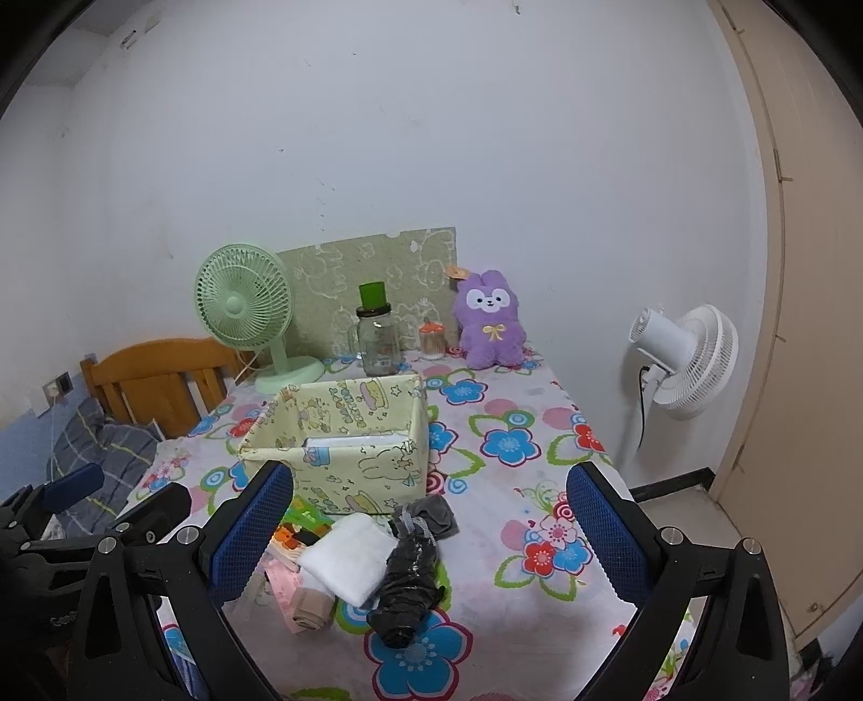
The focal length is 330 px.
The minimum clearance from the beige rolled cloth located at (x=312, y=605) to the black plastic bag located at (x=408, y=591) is 3.9 cm.
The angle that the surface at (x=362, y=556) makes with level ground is 24°.
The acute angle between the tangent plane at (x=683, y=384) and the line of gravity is 25°.
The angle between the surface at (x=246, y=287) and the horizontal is 88°.
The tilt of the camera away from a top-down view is 69°.
